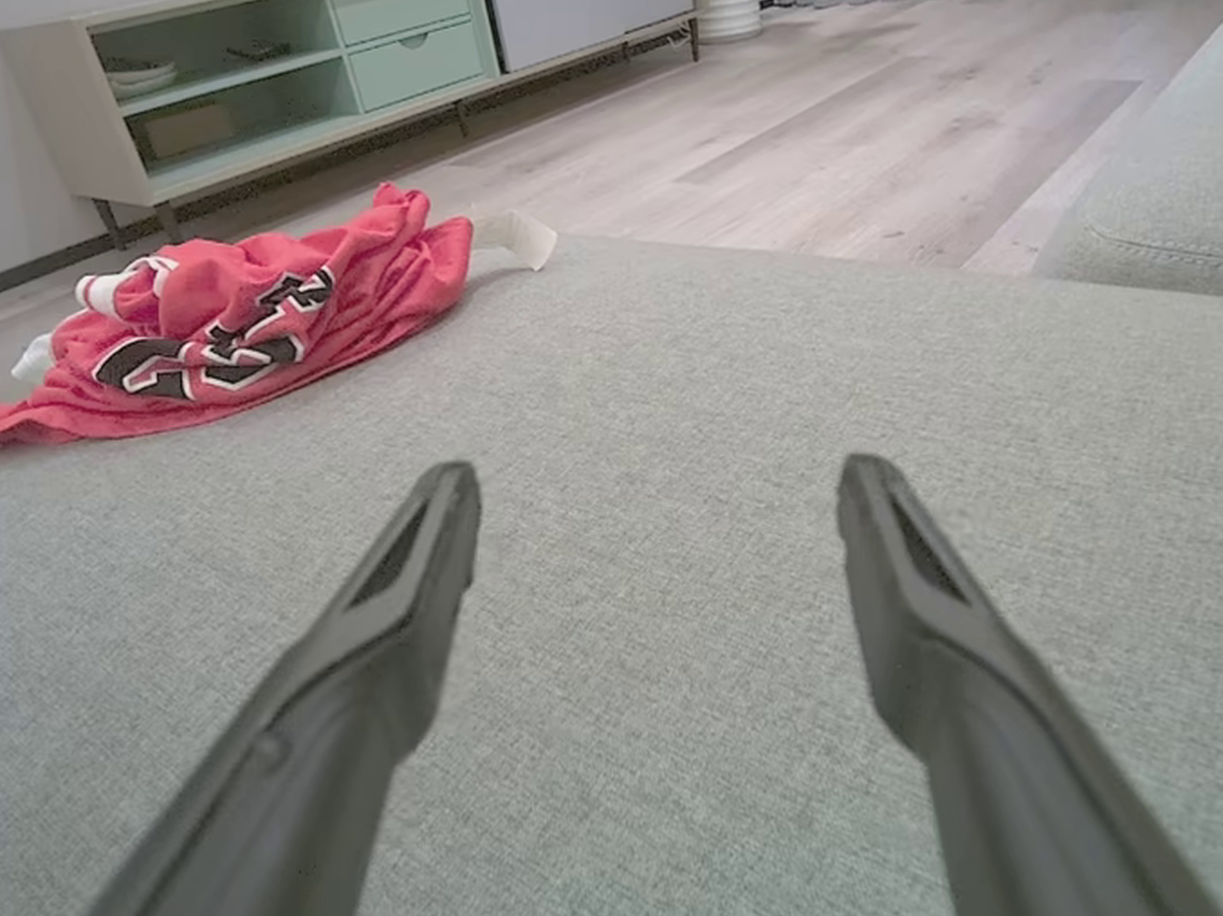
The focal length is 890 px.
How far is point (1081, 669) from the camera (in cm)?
20.3
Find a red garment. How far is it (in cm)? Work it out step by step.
Location: (222, 323)
Opposite edges: (45, 374), (470, 253)
Size in pixels = √((470 - 45)² + (374 - 253)²) = 442 px
Actual size ≈ 21.4 cm
Depth = focal length · actual size / size in pixels = 890 · 21.4 / 442 = 43.1 cm
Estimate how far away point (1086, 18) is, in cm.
275.2
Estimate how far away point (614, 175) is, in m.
2.01
